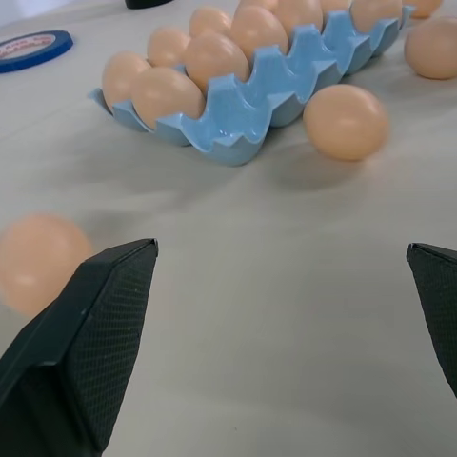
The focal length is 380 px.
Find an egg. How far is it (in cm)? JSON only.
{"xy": [165, 92], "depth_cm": 21.9}
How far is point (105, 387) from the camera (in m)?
0.07
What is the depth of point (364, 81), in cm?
29.5
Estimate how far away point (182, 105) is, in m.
0.22
